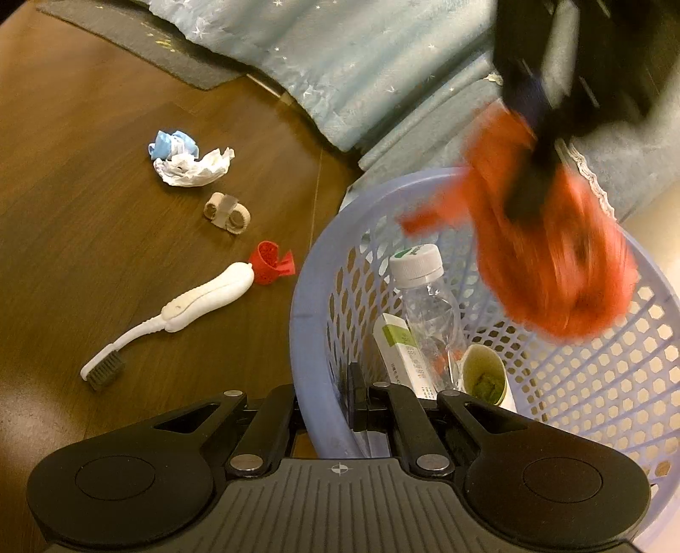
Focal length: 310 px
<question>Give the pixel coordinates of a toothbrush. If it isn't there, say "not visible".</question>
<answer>(200, 302)</answer>
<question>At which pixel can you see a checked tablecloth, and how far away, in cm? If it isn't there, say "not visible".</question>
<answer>not visible</answer>
